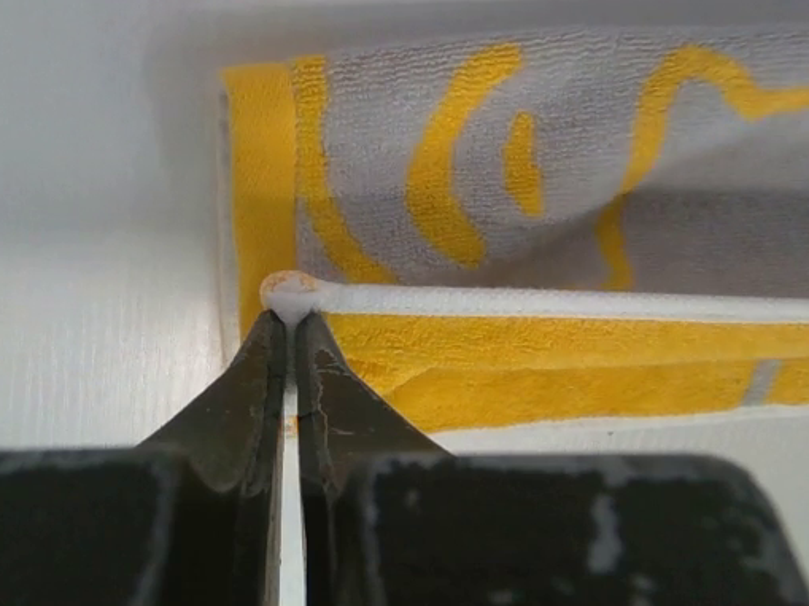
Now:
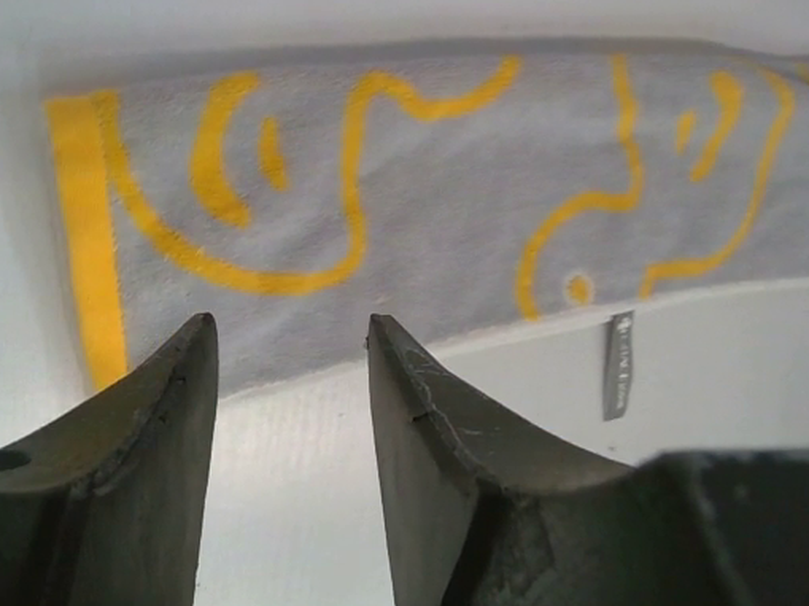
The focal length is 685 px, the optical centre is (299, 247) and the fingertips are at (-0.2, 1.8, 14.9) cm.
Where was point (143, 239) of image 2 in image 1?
[335, 274]
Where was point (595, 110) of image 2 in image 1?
out of view
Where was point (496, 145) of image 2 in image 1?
out of view
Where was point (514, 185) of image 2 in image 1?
out of view
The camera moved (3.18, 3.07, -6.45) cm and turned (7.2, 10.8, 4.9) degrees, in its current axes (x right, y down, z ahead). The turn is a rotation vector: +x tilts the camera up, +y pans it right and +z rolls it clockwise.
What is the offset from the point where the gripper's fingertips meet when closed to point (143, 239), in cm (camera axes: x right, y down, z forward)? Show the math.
Same point in image 1: (335, 274)
Lens distortion: small
Corrected for the turn = (335, 274) rotated by (-7.2, -10.8, -4.9) degrees = (211, 364)
Parallax in y = 364 - 239 = 125 px
Pixels from centre = 364 - 247 = 117 px
Depth = (focal length * move down - pixels from centre * move ahead) / parallax = (685 * 3.07 - 117 * (-6.45)) / 125 = (2102.95 - (-754.65)) / 125 = 2857.6 / 125 = 22.9 cm
Right of the camera = (x - centre x) * depth / focal length = (143 - 299) * 22.9 / 685 = -5.2 cm
Down from the camera = (y - centre y) * depth / focal length = (239 - 247) * 22.9 / 685 = -0.3 cm
Offset = (right, down, depth) - fingertips = (-5.2, -0.3, 22.9) - (-0.2, 1.8, 14.9) = (-5.0, -2.1, 8.0) cm
Would the fingertips close on that exact spot? no
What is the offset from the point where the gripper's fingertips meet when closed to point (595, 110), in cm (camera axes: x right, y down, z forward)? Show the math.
Same point in image 1: out of view, so can't triangulate
Estimated depth ~ 29.0 cm
Right of the camera = (x - centre x) * depth / focal length = (595 - 299) * 29.0 / 685 = 12.5 cm
Down from the camera = (y - centre y) * depth / focal length = (110 - 247) * 29.0 / 685 = -5.8 cm
Offset = (right, down, depth) - fingertips = (12.5, -5.8, 29.0) - (-0.2, 1.8, 14.9) = (12.7, -7.6, 14.1) cm
Would the fingertips close on that exact spot? no
